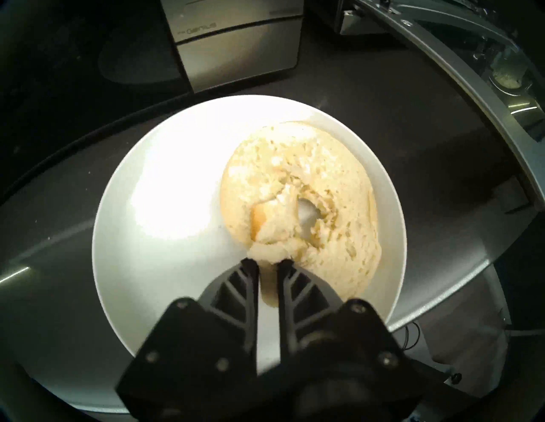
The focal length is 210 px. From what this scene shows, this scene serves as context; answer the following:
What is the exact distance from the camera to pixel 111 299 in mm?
107

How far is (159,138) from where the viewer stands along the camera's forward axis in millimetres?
128

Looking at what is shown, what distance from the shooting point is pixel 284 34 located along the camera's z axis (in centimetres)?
12.7

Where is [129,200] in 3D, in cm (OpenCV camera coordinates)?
(-9.3, -0.6, 12.7)

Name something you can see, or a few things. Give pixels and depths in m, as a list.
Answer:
- bagel [306,203]: 0.136 m
- white plate [165,182]: 0.132 m

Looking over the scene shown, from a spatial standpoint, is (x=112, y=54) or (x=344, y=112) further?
(x=344, y=112)

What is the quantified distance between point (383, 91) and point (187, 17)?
0.165 m

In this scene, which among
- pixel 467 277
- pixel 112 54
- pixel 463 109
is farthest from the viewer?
pixel 463 109

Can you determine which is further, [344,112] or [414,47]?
[344,112]

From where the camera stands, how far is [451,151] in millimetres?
153

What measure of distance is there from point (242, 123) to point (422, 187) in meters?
0.138

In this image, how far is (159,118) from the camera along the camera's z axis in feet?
0.515

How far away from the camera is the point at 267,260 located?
117mm

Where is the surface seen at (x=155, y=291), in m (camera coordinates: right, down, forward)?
(-0.070, 0.050, 0.117)

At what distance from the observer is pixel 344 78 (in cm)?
17.3

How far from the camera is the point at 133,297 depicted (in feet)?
0.372

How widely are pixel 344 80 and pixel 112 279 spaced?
0.233 metres

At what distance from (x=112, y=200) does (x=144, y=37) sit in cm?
10.1
